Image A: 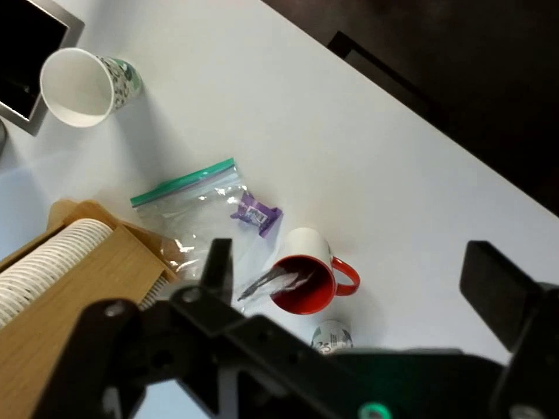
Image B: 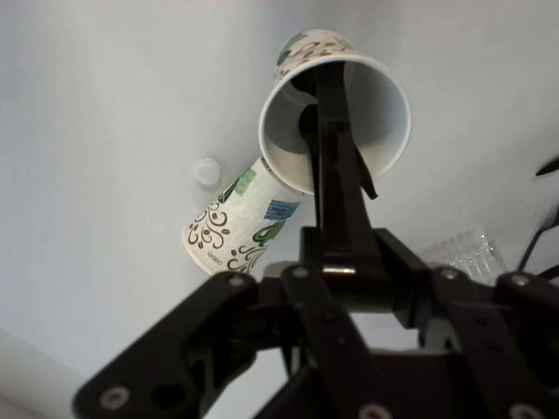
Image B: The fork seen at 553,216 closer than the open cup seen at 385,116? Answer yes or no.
No
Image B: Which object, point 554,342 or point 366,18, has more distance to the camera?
The more distant is point 366,18.
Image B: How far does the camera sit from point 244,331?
Point 244,331 sits about 11.7 centimeters away.
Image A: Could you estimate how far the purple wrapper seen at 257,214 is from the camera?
Maybe 61.6 centimeters.
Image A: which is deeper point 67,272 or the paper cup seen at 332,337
Farther: the paper cup seen at 332,337
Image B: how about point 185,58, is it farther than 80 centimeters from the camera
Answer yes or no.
No
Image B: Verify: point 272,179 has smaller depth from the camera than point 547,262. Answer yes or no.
Yes
